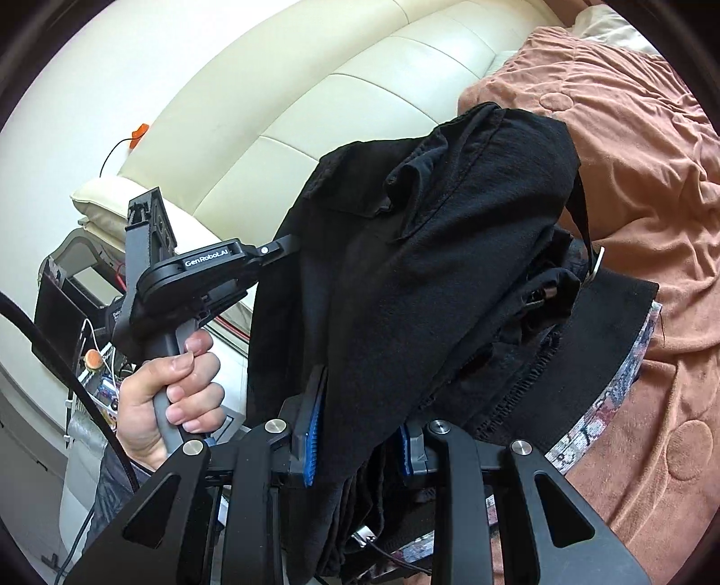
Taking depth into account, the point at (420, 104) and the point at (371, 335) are 41 centimeters apart.
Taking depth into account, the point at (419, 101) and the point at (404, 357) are 42 centimeters apart.
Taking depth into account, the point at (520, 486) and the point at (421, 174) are 11 centimeters apart.
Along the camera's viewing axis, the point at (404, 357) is 9 centimeters out.
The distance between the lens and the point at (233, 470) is 7 centimeters.
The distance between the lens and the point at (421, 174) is 9 centimeters.
